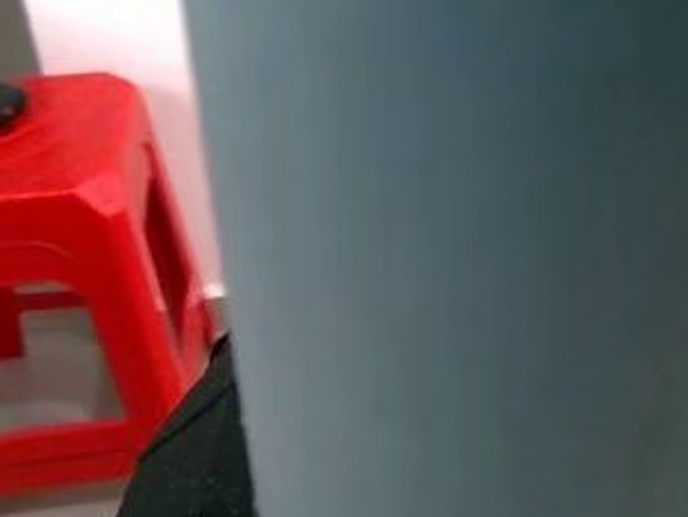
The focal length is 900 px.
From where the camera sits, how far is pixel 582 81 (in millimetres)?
42

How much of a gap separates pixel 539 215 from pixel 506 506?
0.77 inches

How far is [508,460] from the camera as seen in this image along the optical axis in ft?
0.176

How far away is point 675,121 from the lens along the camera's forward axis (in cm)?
4.2

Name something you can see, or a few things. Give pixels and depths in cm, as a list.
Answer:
- leg (615,168): 4.4 cm
- red stool (12,232): 84.3 cm

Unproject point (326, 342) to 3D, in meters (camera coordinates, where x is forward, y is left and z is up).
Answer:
(0.055, 0.001, -0.005)

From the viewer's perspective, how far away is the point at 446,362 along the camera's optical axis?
5.2cm

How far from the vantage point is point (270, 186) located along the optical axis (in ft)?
0.172

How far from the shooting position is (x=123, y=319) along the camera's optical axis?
2.929ft

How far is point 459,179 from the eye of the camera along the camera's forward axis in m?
0.046

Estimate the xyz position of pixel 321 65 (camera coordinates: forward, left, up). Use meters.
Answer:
(0.046, 0.001, 0.010)

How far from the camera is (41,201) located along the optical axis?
2.702 ft
